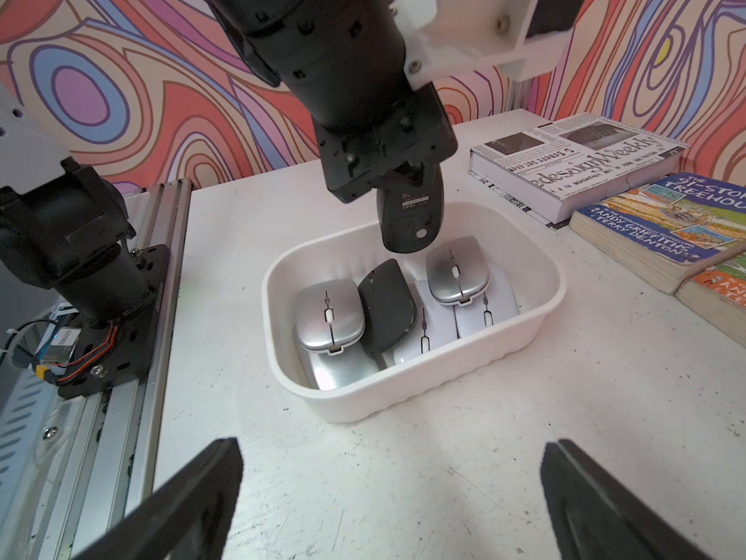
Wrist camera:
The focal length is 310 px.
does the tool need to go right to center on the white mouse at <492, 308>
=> yes
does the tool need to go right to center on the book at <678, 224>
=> yes
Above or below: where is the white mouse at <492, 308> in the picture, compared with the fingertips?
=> above
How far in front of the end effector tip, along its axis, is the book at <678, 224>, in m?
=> 0.278 m
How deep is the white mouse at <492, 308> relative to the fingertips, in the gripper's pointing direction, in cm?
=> 18.7 cm
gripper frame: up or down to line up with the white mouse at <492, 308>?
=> down
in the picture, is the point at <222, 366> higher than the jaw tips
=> yes
